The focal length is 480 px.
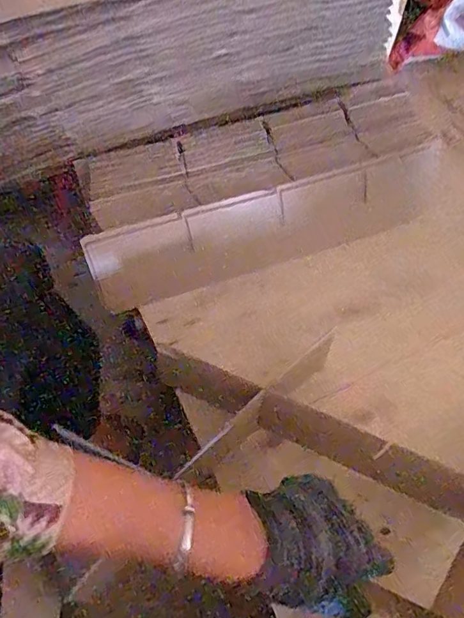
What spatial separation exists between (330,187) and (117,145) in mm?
286

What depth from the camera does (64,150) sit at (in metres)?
0.599

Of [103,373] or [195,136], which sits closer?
[103,373]

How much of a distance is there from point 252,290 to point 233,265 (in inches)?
1.68

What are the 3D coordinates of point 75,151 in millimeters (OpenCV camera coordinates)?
(-199, -200, 607)

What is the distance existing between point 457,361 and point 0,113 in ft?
2.049

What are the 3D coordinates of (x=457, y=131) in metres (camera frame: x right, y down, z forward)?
(0.383, -0.301, 0.810)

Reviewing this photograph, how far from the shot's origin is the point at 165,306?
0.644 meters

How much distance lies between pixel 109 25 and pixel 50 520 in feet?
1.490

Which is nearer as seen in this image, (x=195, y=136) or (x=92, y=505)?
(x=92, y=505)

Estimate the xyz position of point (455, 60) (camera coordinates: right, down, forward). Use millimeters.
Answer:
(377, -419, 807)

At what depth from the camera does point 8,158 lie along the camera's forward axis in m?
0.572

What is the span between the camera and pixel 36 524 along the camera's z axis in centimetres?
30.6

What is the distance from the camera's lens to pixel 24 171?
59.4 centimetres

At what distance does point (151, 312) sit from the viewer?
0.637m

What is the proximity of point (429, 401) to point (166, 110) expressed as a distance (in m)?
0.498

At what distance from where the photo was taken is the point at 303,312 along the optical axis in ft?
2.135

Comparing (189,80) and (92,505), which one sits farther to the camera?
(189,80)

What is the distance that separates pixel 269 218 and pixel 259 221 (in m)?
0.014

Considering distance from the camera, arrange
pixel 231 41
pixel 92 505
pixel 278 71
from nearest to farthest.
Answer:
pixel 92 505 < pixel 231 41 < pixel 278 71

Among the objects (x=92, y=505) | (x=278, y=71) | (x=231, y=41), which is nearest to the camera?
(x=92, y=505)

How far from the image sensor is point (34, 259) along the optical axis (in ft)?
1.811

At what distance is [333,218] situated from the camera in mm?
662
